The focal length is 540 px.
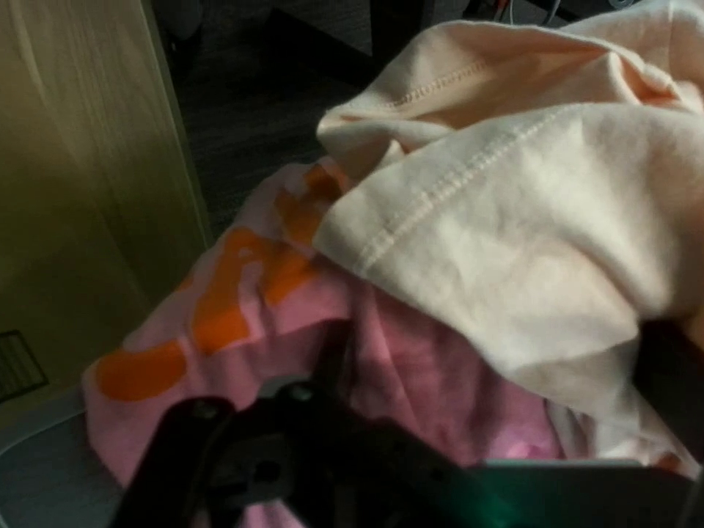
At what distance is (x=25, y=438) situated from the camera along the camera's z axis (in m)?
0.173

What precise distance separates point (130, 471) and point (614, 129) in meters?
0.159

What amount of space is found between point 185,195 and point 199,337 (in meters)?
0.390

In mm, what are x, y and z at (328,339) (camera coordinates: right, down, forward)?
(-6, 20, 144)

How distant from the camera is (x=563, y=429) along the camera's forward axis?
15.4 cm

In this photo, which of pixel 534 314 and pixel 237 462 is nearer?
pixel 237 462

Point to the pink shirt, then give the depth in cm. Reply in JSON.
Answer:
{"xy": [407, 351], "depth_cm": 15.1}

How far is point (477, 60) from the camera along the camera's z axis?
6.95 inches

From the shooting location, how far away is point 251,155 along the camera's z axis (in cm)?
127.2

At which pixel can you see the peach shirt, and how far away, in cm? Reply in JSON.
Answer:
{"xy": [546, 219], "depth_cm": 12.5}

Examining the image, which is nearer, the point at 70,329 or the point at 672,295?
the point at 672,295

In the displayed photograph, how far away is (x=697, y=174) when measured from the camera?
117 mm

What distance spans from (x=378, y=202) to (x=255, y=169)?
1.177 meters

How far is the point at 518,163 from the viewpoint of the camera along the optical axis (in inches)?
4.93

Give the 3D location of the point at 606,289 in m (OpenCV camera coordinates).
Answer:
(0.062, 0.006, 0.127)

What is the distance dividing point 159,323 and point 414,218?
0.093 meters

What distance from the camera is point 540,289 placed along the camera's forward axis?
0.132 meters

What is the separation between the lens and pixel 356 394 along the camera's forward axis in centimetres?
15.3
